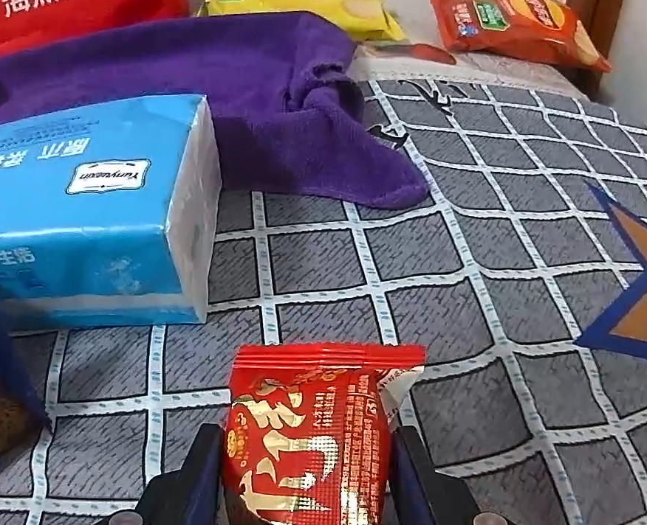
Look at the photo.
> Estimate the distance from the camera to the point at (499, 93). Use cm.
30.7
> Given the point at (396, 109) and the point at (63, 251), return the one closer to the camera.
point at (63, 251)
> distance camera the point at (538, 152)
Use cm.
26.2
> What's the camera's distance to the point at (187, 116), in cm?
16.3
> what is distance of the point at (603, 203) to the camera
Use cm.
23.1
